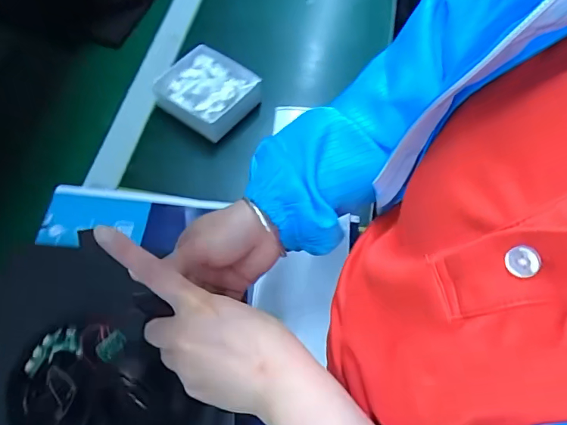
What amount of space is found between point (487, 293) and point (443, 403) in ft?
0.176

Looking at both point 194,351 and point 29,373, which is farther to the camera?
point 29,373

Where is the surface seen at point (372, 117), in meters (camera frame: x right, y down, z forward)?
(0.062, -0.066, 0.306)

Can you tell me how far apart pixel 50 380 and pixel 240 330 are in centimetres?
21.1

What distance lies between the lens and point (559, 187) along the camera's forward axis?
6.29 inches

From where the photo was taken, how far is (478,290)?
178mm

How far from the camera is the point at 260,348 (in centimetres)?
25.2

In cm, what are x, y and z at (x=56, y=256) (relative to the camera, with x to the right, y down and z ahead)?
(-23.1, 4.5, 44.8)

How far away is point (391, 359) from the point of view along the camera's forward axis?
0.228 meters

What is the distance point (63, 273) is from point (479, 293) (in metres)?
0.414

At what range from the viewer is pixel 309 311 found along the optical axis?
46.0 centimetres

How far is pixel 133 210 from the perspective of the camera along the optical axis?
483 millimetres

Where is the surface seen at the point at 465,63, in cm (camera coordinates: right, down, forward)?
(9.5, -7.9, 23.1)

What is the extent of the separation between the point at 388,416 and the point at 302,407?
0.149 feet

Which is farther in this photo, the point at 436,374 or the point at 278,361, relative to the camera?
the point at 278,361

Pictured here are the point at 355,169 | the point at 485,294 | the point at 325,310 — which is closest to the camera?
the point at 485,294

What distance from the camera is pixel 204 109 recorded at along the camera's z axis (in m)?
0.512

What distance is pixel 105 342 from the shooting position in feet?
0.921

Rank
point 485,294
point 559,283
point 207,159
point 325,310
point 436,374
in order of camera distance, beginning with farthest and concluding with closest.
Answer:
1. point 207,159
2. point 325,310
3. point 436,374
4. point 485,294
5. point 559,283

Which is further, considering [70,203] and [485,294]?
[70,203]

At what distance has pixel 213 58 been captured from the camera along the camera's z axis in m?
0.542

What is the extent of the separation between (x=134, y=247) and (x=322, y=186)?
0.135 metres

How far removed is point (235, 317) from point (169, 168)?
0.319 meters
